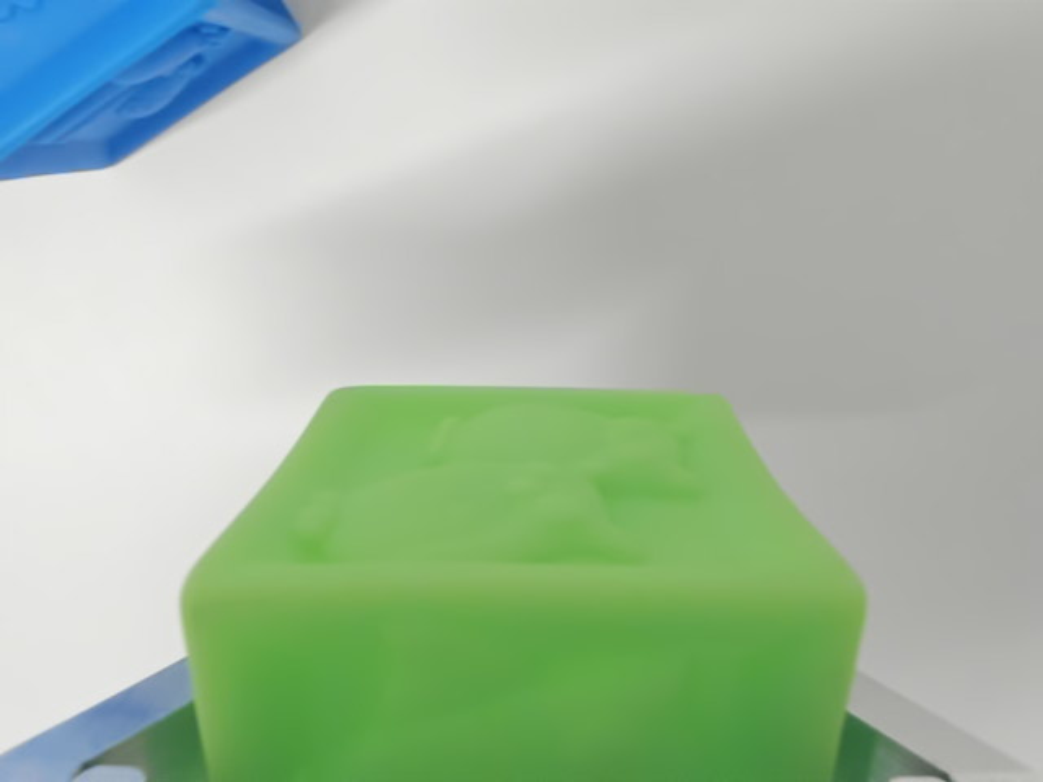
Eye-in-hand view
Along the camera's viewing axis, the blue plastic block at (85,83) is 13.2 cm out.
